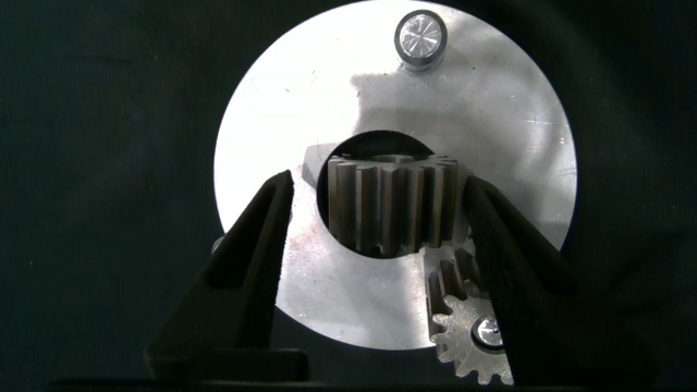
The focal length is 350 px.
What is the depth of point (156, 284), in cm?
16.5
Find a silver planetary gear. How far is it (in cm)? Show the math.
Pixel: (393, 191)
Edge pixels: (329, 205), (454, 205)
Size in pixels = 454 - 329 = 125 px
True size ≈ 4.1 cm
Distance from the camera = focal length · true size / size in pixels = 350 · 4.1 / 125 = 11.5 cm
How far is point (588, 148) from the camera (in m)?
0.12
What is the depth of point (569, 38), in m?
0.12
